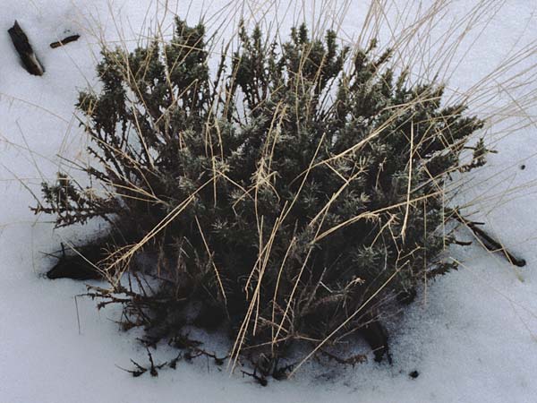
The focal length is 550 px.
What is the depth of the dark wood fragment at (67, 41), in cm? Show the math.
Edges: (49, 46), (80, 35)
True size ≈ 17.3 cm
Apparent size = sqrt((80 - 49)^2 + (46 - 35)^2) = 33 px
Distance from the camera = focal length * true size / apparent size = 550 * 17.3 / 33 = 288.3 cm
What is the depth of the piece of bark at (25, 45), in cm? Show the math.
Edges: (14, 21), (42, 75)
True size ≈ 30.9 cm
Apparent size = sqrt((42 - 14)^2 + (75 - 21)^2) = 61 px
Distance from the camera = focal length * true size / apparent size = 550 * 30.9 / 61 = 278.6 cm
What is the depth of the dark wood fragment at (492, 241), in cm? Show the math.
Edges: (455, 213), (523, 267)
True size ≈ 36.4 cm
Apparent size = sqrt((523 - 455)^2 + (267 - 213)^2) = 87 px
Distance from the camera = focal length * true size / apparent size = 550 * 36.4 / 87 = 230.1 cm
